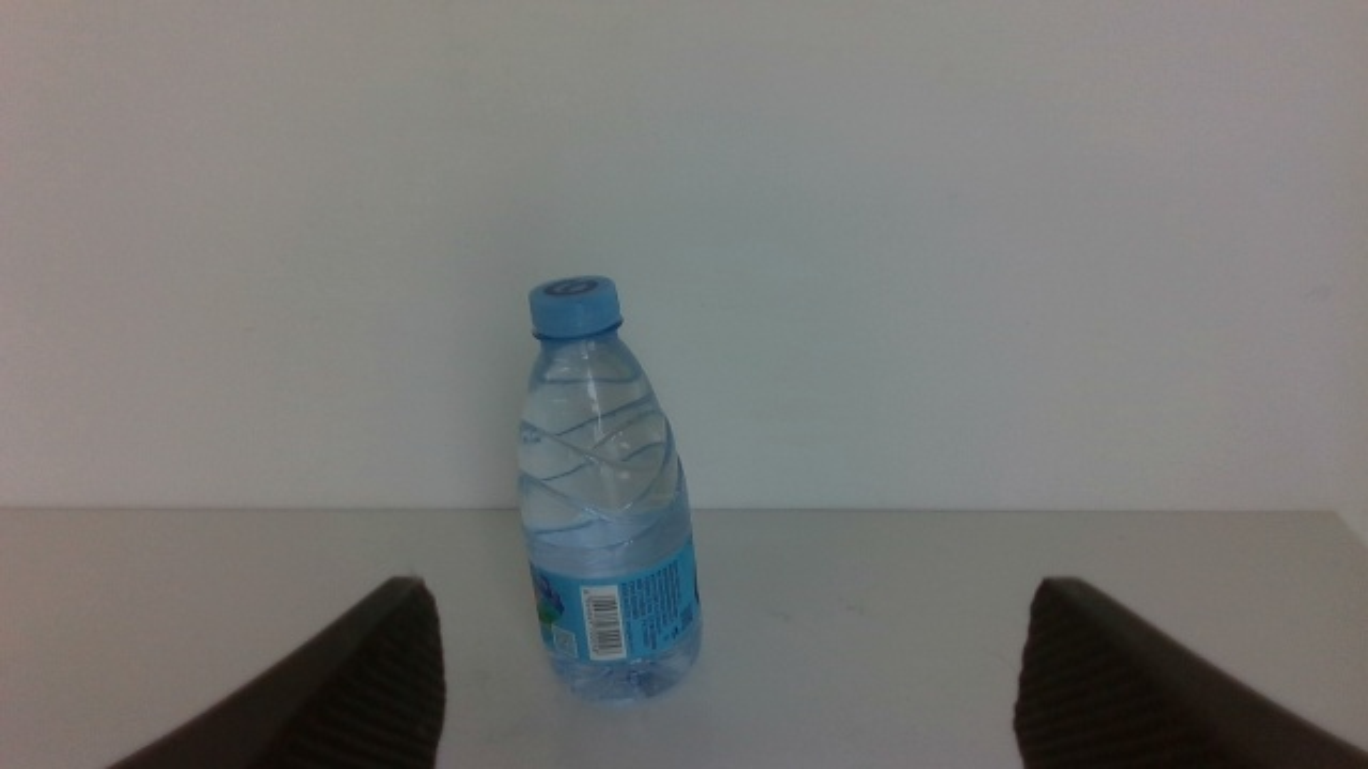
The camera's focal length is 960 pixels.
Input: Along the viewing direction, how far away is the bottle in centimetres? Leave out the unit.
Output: 36.6
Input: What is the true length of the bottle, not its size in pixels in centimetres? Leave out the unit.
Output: 17.2
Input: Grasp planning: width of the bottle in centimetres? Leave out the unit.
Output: 6.5
